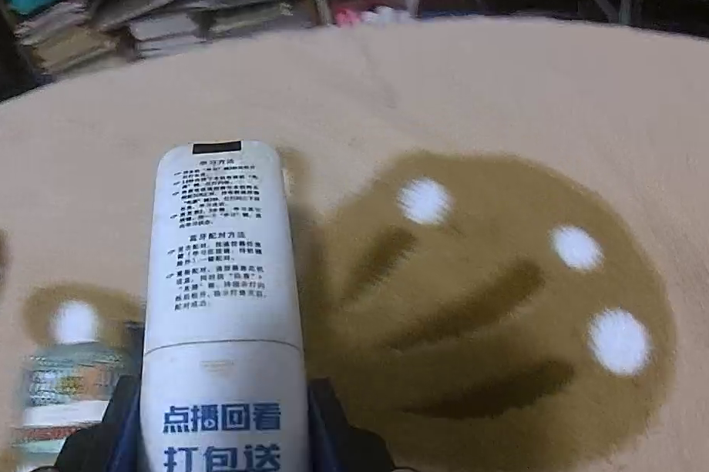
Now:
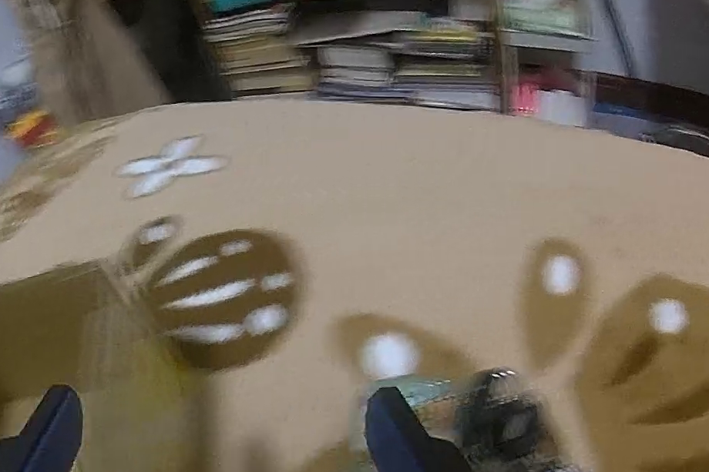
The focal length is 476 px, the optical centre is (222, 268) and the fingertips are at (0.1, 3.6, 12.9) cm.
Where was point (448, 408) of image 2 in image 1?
[99, 371]
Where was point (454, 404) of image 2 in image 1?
[105, 366]
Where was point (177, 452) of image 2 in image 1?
out of view
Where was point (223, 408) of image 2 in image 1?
out of view
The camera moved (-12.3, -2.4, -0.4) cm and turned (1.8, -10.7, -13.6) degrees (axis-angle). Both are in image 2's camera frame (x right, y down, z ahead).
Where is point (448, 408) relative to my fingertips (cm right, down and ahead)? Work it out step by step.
Match in image 1: (99, 371)
Lens distortion: too large to triangulate
Depth by eye ≈ 18.5 cm
Right of the camera ≈ 9.9 cm
Down from the camera ≈ 6.1 cm
From the fingertips = (right, down, depth) - fingertips = (9.9, 6.1, 18.5) - (0.1, 3.6, 12.9) = (9.8, 2.5, 5.6) cm
Would the fingertips close on that exact spot? no
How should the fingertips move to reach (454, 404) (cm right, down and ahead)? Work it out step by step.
Match in image 1: (105, 366)
Lens distortion: too large to triangulate
Depth by eye ≈ 18.5 cm
Right of the camera ≈ 10.1 cm
Down from the camera ≈ 6.0 cm
From the fingertips = (right, down, depth) - fingertips = (10.1, 6.0, 18.5) - (0.1, 3.6, 12.9) = (10.0, 2.4, 5.6) cm
Would the fingertips close on that exact spot? no
